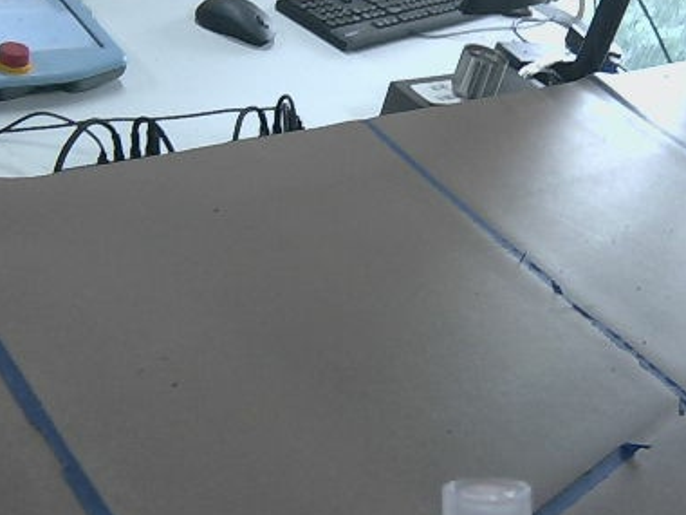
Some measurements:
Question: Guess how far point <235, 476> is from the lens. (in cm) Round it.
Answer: around 47 centimeters

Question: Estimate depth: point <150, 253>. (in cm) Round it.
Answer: around 60 centimeters

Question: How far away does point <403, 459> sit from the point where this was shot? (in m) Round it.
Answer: around 0.51 meters

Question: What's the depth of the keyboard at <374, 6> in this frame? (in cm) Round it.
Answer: around 129 centimeters

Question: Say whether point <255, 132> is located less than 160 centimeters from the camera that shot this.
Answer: yep

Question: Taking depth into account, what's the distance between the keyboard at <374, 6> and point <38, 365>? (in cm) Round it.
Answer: around 94 centimeters

